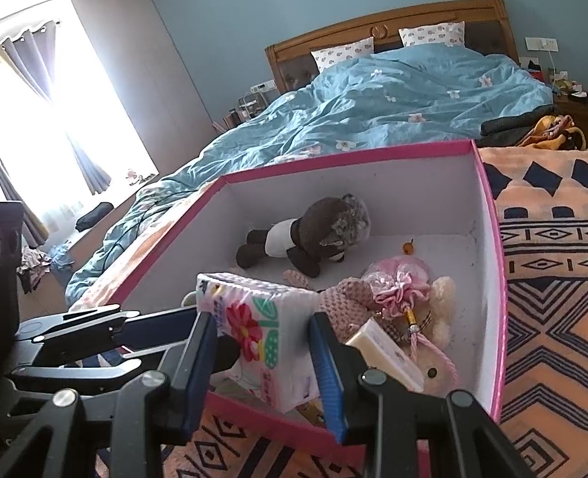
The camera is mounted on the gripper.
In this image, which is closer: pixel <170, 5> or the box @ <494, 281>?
box @ <494, 281>
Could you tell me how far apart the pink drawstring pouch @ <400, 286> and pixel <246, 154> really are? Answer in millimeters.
1010
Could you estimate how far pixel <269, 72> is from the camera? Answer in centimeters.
217.6
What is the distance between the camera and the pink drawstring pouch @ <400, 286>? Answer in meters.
0.190
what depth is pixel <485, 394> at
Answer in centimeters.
10.6
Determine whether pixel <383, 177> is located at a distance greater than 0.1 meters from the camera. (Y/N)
Y.
